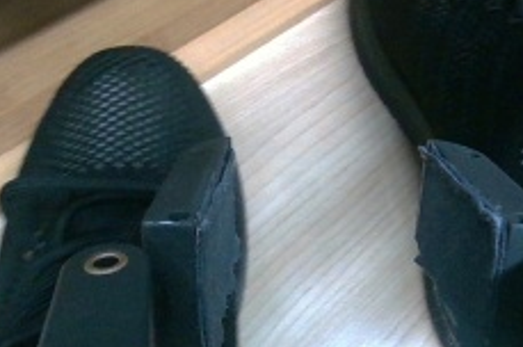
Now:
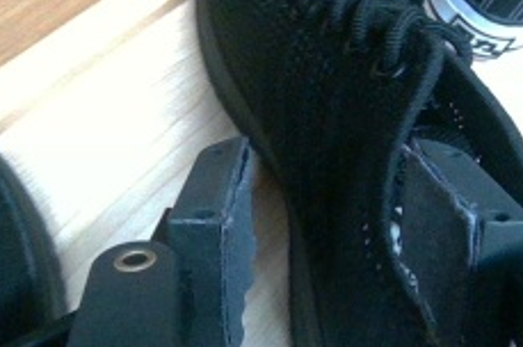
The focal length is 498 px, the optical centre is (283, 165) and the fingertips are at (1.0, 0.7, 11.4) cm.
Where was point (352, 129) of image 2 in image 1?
[514, 84]
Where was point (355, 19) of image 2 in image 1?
out of view
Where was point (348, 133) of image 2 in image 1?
[509, 90]
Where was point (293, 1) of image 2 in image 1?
out of view
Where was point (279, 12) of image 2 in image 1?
out of view
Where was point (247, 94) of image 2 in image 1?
[401, 69]
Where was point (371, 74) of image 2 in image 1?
out of view
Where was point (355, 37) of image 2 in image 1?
[520, 10]
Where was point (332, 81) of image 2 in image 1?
[497, 43]
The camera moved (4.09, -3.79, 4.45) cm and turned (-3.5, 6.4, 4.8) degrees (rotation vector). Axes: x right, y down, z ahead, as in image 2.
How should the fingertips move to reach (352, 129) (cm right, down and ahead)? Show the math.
Match in image 1: (514, 84)
Lens distortion: small
Corrected for the turn = (514, 84) rotated by (3.5, -6.4, -4.8) degrees = (443, 40)
Disparity in x = 443 - 352 = 91 px
Pixels from centre = 443 - 283 = 160 px
Depth = (focal length × move right - pixels from centre × move ahead) / disparity = (498 × 4.09 - 160 × 4.45) / 91 = (2036.82 - 712) / 91 = 1324.82 / 91 = 14.6 cm
Right of the camera = (x - centre x) × depth / focal length = (352 - 283) × 14.6 / 498 = 2.0 cm
Down from the camera = (y - centre y) × depth / focal length = (129 - 165) × 14.6 / 498 = -1.1 cm
Offset = (right, down, depth) - fingertips = (2.0, -1.1, 14.6) - (1.0, 0.7, 11.4) = (1.0, -1.8, 3.2) cm
Is that point where the fingertips would close? no
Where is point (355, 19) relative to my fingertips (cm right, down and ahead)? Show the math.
Match in image 1: out of view, so can't triangulate
Depth ≈ 14.5 cm
Right of the camera = (x - centre x) × depth / focal length = (355 - 283) × 14.5 / 498 = 2.1 cm
Down from the camera = (y - centre y) × depth / focal length = (19 - 165) × 14.5 / 498 = -4.3 cm
Offset = (right, down, depth) - fingertips = (2.1, -4.3, 14.5) - (1.0, 0.7, 11.4) = (1.1, -5.0, 3.1) cm
Is that point where the fingertips would close? no
